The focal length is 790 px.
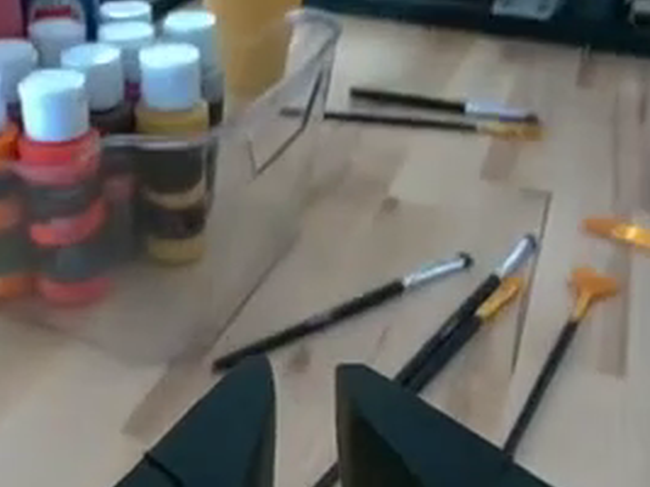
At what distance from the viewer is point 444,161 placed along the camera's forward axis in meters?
0.508

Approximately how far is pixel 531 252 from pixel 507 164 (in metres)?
0.102

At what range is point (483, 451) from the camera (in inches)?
3.13

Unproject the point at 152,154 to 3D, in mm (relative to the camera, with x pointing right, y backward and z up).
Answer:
(-71, -316, 36)

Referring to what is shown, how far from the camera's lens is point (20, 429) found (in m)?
0.281

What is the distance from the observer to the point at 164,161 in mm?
319

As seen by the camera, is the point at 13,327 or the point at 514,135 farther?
the point at 514,135

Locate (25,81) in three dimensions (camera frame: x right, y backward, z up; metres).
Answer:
(-0.122, -0.310, 0.066)

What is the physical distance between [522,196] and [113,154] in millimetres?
257

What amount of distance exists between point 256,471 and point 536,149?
48.6 centimetres

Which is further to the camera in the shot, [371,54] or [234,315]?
[371,54]

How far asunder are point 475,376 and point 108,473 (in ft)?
0.521

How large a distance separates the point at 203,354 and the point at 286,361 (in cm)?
3.6

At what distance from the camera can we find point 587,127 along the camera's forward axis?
22.23 inches

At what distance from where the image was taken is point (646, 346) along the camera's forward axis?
0.367 meters

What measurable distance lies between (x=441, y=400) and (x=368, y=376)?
23.4 cm

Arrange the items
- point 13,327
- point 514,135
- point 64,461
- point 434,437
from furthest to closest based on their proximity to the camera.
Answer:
point 514,135
point 13,327
point 64,461
point 434,437

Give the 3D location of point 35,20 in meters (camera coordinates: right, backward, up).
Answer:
(-0.141, -0.371, 0.109)

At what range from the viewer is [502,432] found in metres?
0.315

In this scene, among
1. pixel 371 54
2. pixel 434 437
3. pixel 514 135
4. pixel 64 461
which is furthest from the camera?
pixel 371 54

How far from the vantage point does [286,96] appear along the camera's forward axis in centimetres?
35.0

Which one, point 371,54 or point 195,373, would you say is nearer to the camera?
point 195,373

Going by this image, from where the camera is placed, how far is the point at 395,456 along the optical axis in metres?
0.078
